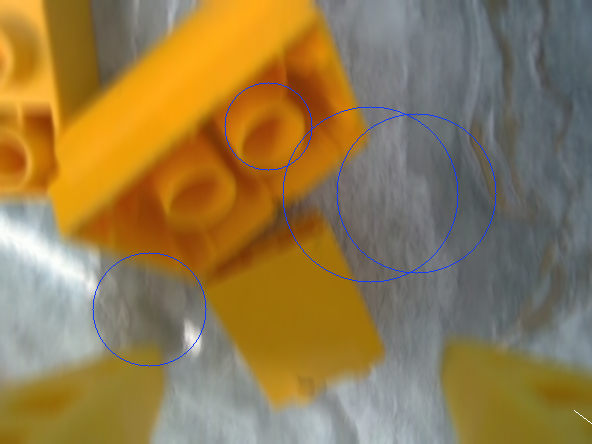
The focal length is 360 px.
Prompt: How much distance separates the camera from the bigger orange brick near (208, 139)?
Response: 6.8cm

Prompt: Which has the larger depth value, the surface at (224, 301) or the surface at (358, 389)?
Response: The surface at (358, 389)

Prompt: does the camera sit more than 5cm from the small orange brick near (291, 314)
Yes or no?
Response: Yes

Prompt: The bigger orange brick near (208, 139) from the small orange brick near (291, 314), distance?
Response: 4.3cm

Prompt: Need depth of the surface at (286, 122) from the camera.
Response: 6.3cm

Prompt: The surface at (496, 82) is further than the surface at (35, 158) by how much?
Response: 2.7cm

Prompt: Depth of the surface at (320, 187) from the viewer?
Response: 9.1cm

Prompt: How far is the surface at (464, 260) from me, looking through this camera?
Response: 10.2cm

